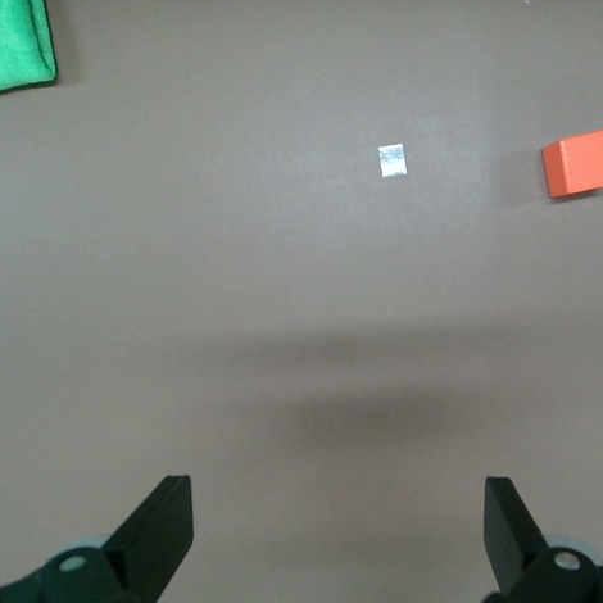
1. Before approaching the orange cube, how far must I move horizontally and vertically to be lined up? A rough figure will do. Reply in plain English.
The in-plane displacement between the gripper axis and the orange cube amounts to 20 centimetres to the right and 16 centimetres up.
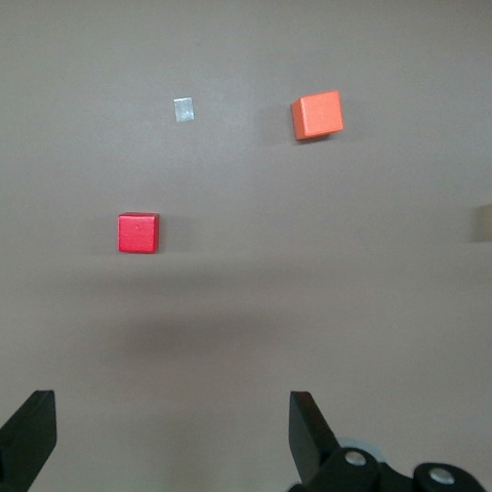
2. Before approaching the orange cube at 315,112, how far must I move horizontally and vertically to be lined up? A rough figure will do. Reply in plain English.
The in-plane displacement between the gripper axis and the orange cube at 315,112 amounts to 16 centimetres to the right and 21 centimetres up.
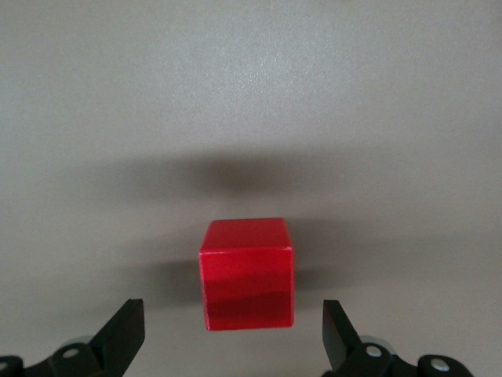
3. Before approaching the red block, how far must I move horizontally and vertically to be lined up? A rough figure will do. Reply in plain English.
The in-plane displacement between the gripper axis and the red block amounts to 1 centimetre to the right and 3 centimetres up.
